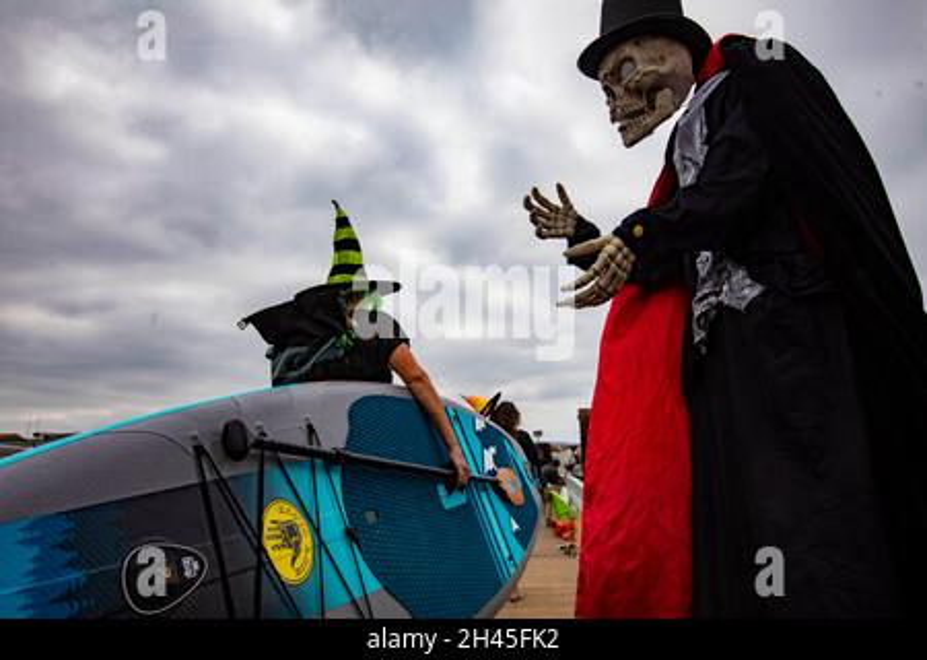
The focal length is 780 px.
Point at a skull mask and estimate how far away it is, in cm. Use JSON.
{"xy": [645, 83], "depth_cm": 195.6}
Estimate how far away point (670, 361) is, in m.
1.80
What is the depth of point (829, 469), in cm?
151.3
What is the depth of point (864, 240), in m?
1.56
